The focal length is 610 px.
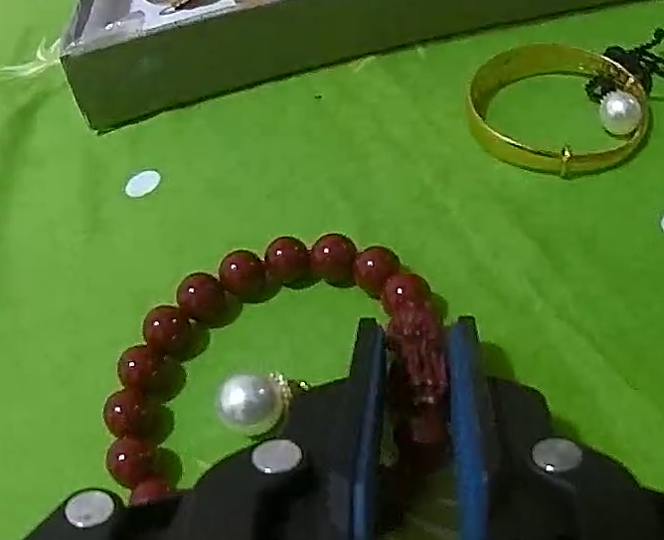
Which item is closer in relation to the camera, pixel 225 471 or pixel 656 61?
pixel 225 471

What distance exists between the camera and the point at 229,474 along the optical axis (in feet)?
0.26

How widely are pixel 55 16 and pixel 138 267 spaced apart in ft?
0.80

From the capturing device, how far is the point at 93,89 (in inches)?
7.98

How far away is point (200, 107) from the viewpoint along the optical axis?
216 mm

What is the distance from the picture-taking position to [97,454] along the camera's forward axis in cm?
12.7

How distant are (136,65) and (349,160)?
8.6 centimetres

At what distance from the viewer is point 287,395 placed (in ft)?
0.42

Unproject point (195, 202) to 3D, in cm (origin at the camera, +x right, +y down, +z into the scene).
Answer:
(-4.1, -2.0, 18.1)

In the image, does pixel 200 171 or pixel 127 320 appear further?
pixel 200 171

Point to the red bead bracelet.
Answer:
(261, 277)

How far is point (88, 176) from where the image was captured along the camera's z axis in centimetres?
19.8

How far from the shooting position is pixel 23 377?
0.14 m

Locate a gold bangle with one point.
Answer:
[555, 118]

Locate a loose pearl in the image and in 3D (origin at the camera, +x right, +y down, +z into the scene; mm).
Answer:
[247, 404], at (-17, 27, 121)

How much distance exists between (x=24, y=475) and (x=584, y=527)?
0.12m

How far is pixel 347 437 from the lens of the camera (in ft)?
0.29

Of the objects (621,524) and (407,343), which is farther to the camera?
(407,343)

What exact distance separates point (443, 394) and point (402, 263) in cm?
4.2

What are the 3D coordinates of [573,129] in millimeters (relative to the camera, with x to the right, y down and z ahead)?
(75, -43, 177)
